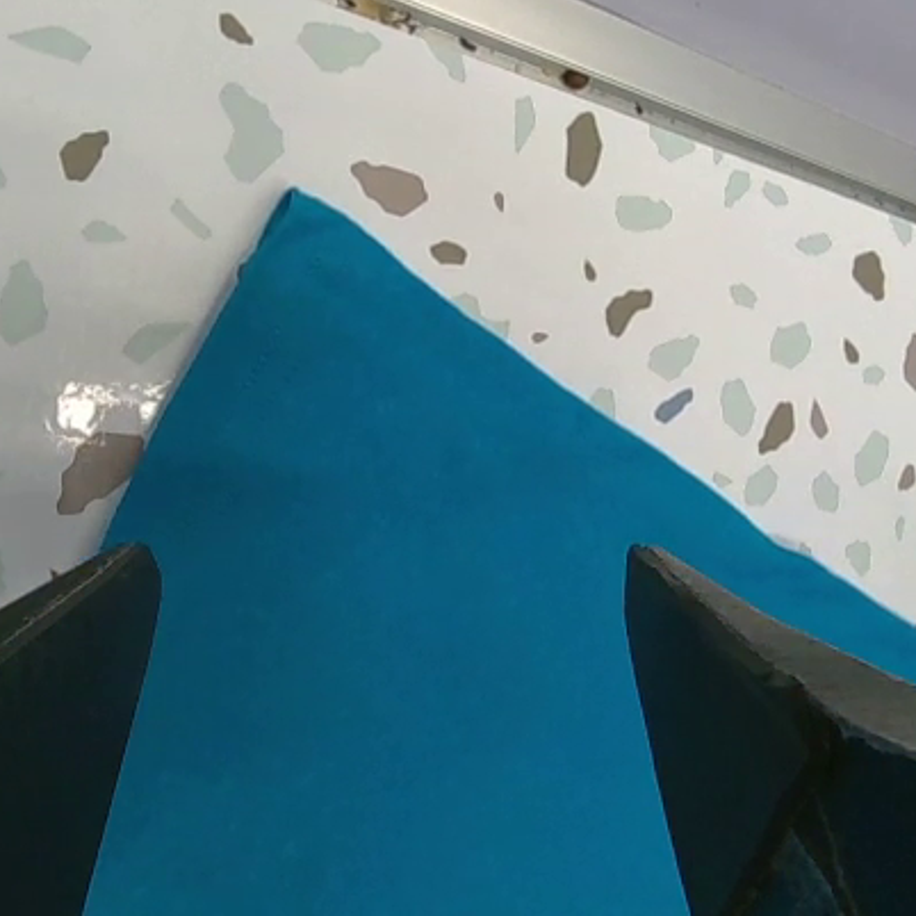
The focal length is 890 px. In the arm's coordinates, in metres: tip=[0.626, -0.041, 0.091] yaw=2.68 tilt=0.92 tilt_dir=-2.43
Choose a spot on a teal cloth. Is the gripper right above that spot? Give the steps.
Teal cloth: pixel (388, 753)
Spot straight below the gripper: (264, 516)
Error right in the image ≈ 0.034 m
Error up in the image ≈ -0.064 m
Image right, in the arm's axes = (cos(yaw), sin(yaw)) = (cos(2.68), sin(2.68)) = (-0.895, 0.445)
Image up, in the arm's axes = (-sin(yaw), cos(yaw)) = (-0.445, -0.895)
Move = error right · image right + error up · image up = 0.034 · (-0.895, 0.445) + (-0.064) · (-0.445, -0.895) = (-0.002, 0.072) m
Target = tip + move = (0.626, -0.041) + (-0.002, 0.072) = (0.624, 0.031) m
Length of the move = √((-0.002)² + 0.072²) = 0.072 m
Lined up (within 0.02 m)? 0.072 ≥ 0.02, so no
